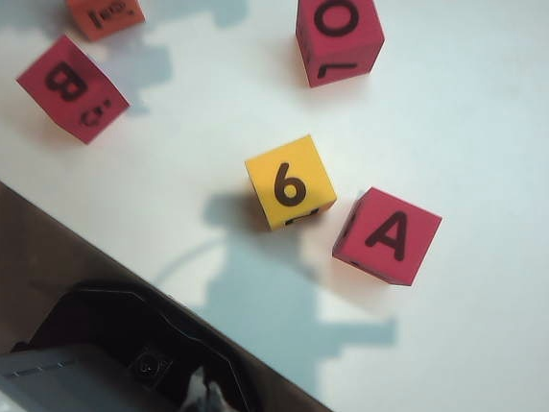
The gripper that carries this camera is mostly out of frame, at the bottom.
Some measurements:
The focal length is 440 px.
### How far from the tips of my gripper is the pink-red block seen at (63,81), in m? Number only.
0.294

